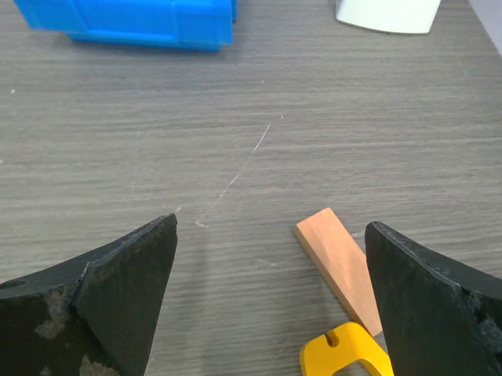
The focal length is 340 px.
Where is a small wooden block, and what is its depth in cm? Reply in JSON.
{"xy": [332, 248], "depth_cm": 20.1}
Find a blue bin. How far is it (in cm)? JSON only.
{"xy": [180, 23], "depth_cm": 24.8}
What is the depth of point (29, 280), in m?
0.08
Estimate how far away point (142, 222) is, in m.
0.21
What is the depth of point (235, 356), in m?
0.18
